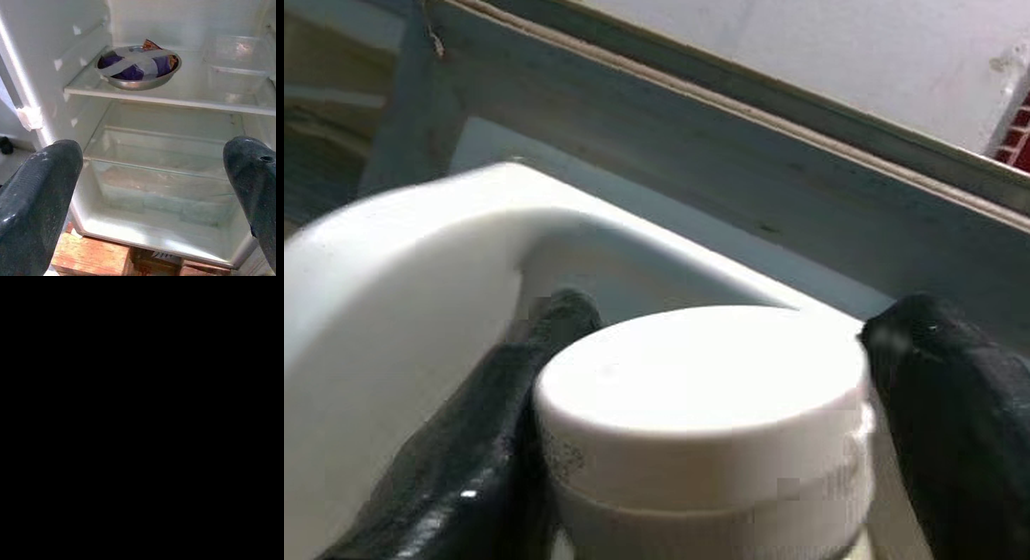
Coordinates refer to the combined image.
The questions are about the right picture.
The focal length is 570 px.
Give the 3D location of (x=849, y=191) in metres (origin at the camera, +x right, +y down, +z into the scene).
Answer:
(0.045, -0.021, 0.132)

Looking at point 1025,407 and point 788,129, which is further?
point 788,129

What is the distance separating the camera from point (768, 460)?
56mm

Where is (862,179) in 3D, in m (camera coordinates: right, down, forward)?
(0.047, -0.023, 0.131)

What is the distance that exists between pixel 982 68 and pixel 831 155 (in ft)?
1.808

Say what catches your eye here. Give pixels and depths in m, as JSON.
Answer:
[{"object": "white-capped bottle", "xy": [707, 440], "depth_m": 0.055}]

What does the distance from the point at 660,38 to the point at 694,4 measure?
0.528m

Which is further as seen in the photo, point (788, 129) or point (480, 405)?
point (788, 129)

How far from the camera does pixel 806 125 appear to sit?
14.5 centimetres

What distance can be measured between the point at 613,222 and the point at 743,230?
1.77 inches

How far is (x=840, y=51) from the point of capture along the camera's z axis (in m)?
0.596

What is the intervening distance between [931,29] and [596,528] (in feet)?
2.137

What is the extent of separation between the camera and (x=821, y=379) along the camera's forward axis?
6.4cm

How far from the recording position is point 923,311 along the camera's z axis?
3.57 inches

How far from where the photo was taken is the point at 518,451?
64mm

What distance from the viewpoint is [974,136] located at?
0.573 m

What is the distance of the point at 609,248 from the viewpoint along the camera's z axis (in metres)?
0.107
